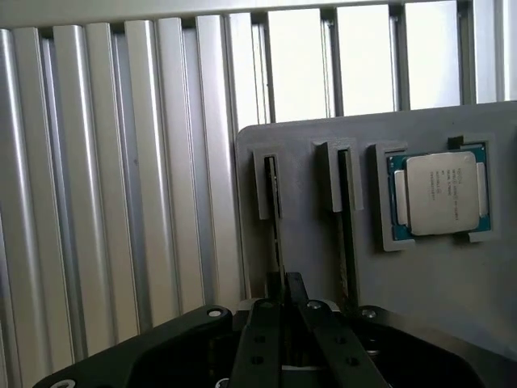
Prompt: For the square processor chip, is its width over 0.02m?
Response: Yes

